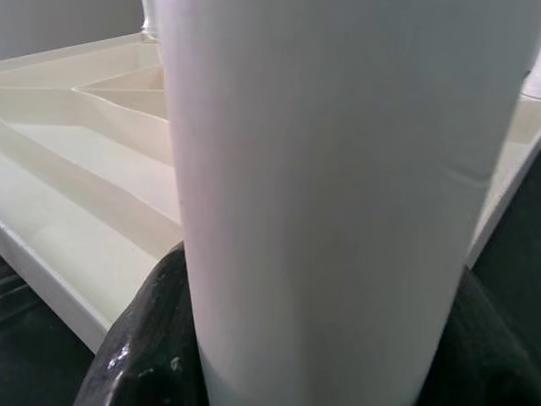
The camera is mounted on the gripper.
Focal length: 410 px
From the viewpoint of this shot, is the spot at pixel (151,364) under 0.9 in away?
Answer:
no
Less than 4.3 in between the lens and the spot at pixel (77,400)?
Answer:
yes
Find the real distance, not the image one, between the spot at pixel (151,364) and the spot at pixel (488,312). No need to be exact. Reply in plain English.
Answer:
2 in or so.
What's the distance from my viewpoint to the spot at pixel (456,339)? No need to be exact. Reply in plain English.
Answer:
Close to 2 in.
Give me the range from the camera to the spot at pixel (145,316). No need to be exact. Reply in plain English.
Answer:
About 2 in.
